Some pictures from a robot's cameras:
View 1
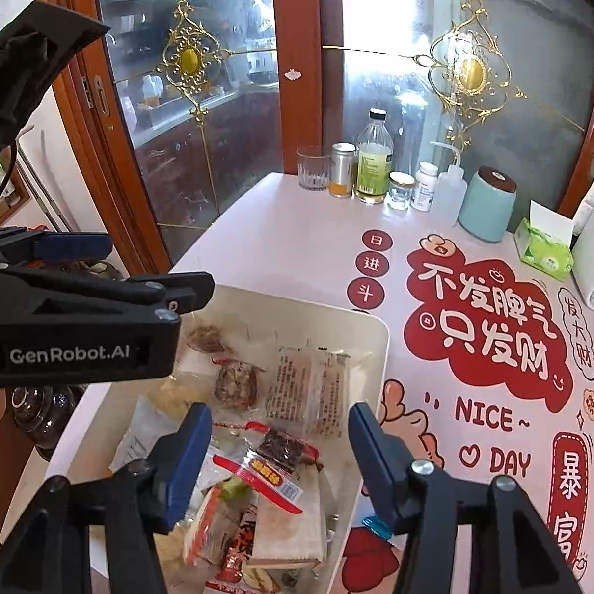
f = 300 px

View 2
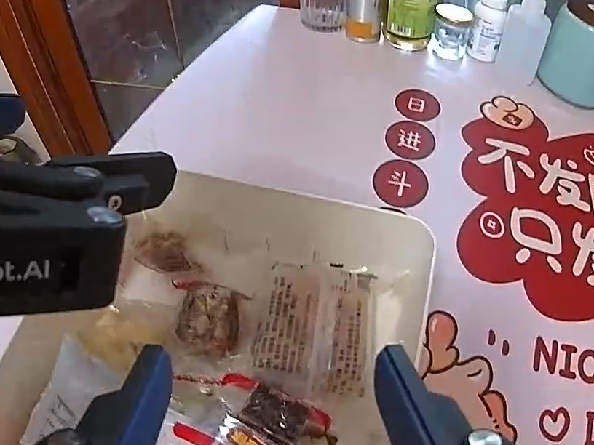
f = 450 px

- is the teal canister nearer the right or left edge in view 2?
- Right
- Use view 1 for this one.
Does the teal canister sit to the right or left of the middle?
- Right
